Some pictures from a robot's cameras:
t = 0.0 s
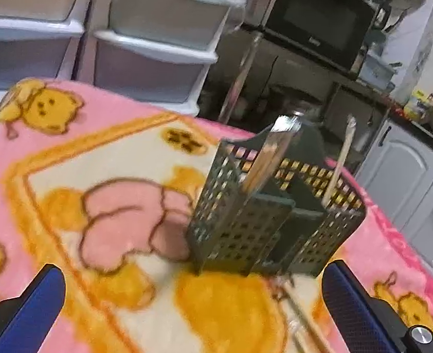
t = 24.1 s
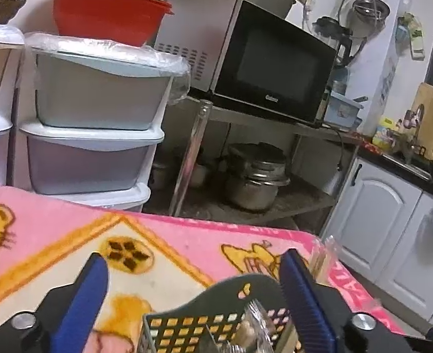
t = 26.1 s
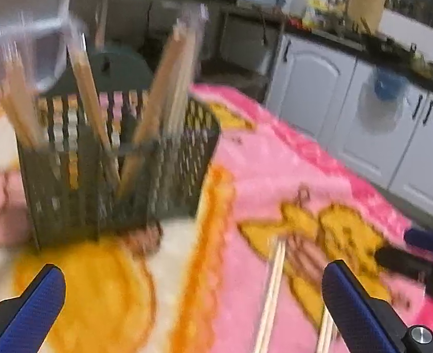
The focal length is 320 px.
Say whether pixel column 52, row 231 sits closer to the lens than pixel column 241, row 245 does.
Yes
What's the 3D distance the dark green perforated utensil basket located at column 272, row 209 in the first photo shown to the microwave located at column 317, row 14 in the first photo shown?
79.5 cm
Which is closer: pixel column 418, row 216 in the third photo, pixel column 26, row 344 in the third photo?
Pixel column 26, row 344 in the third photo
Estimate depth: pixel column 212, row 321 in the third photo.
23.7 cm
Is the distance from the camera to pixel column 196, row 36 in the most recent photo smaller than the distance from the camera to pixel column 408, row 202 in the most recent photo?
Yes
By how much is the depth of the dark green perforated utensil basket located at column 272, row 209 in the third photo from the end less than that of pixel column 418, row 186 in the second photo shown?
109.6 cm
